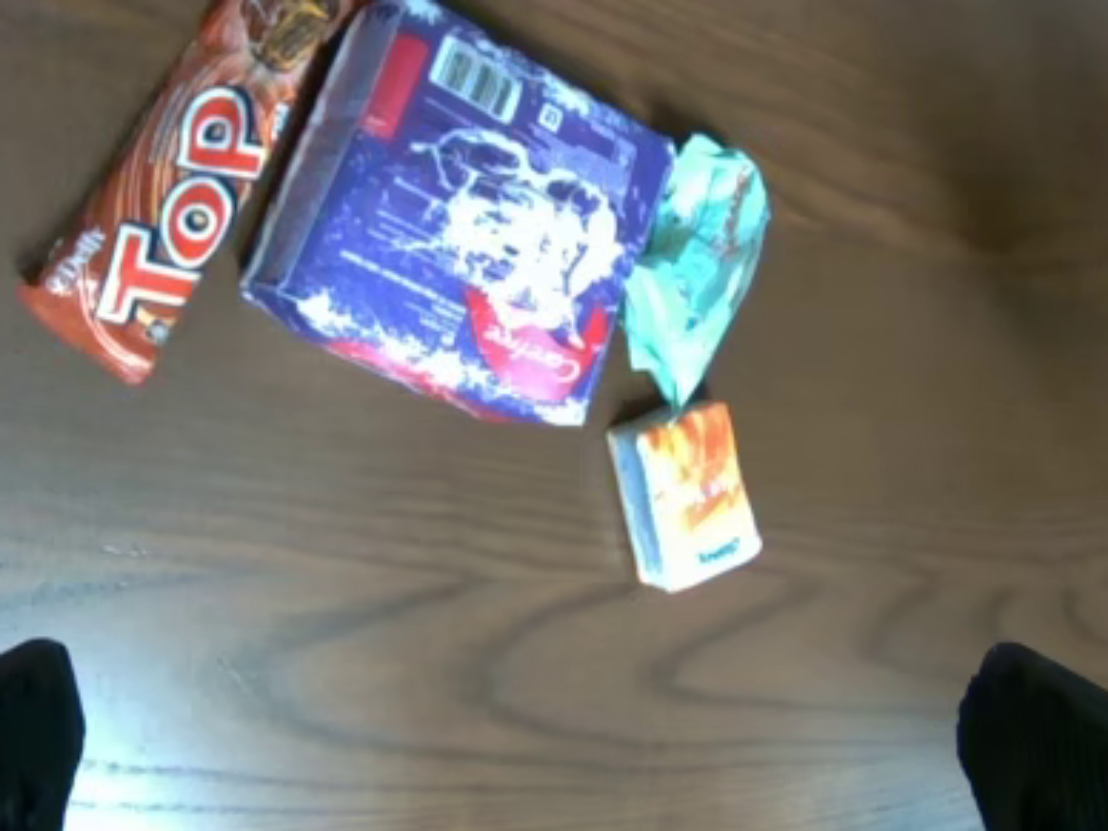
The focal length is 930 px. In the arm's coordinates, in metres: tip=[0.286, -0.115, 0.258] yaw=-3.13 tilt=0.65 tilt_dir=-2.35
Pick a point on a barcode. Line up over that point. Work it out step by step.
Barcode: pixel (498, 84)
Where the gripper would land: (157, 448)
Offset right in the picture ≈ 0.103 m
Offset up in the picture ≈ 0.129 m
Picture right, in the arm's axes = (cos(yaw), sin(yaw)) = (cos(-3.13), sin(-3.13)) = (-1.000, -0.012)
Picture up, in the arm's axes = (-sin(yaw), cos(yaw)) = (0.012, -1.000)
Move = offset right × picture right + offset up × picture up = 0.103 × (-1.000, -0.012) + 0.129 × (0.012, -1.000) = (-0.101, -0.130) m
Target = tip + move = (0.286, -0.115) + (-0.101, -0.130) = (0.185, -0.245) m
Length of the move = √((-0.101)² + (-0.130)²) = 0.165 m
Lined up to begin with (within 0.02 m)? 0.165 ≥ 0.02, so no
